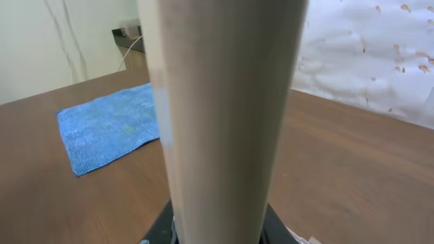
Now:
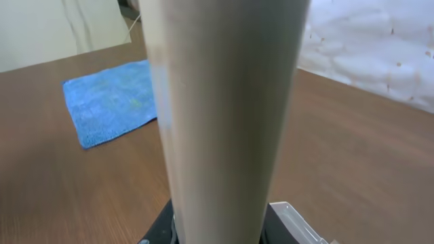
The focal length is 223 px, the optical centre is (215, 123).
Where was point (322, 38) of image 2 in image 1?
[302, 58]
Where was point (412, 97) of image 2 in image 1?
[391, 109]
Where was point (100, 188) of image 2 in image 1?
[91, 214]
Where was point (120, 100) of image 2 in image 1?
[113, 127]
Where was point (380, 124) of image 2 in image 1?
[361, 136]
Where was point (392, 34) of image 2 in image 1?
[364, 52]
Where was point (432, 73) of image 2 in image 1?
[404, 86]
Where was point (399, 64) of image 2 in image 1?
[373, 79]
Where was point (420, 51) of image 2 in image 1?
[391, 67]
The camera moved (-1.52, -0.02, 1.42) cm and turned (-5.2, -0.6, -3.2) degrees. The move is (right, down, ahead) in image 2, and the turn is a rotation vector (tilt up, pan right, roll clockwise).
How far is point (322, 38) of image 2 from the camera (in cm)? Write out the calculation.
In image 1: (302, 58)
Lens distortion: small
With the camera's turn undone = (302, 58) rotated by (5.2, 0.6, 3.2) degrees = (312, 40)
Parallax in x = 312 − 322 = -10 px
Pixels from centre = 312 − 215 = 97 px
Depth = (focal length × move right − pixels from centre × move ahead) ÷ parallax = (223 × (-1.52) − 97 × 1.42) ÷ (-10) = (-338.96 − 137.74) ÷ (-10) = -476.7 ÷ (-10) = 47.7 cm
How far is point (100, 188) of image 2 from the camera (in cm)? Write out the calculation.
In image 1: (91, 214)
Lens distortion: small
With the camera's turn undone = (91, 214) rotated by (5.2, 0.6, 3.2) degrees = (94, 184)
Parallax in x = 94 − 100 = -6 px, too small to triangulate
Depth ≈ 28.0 cm
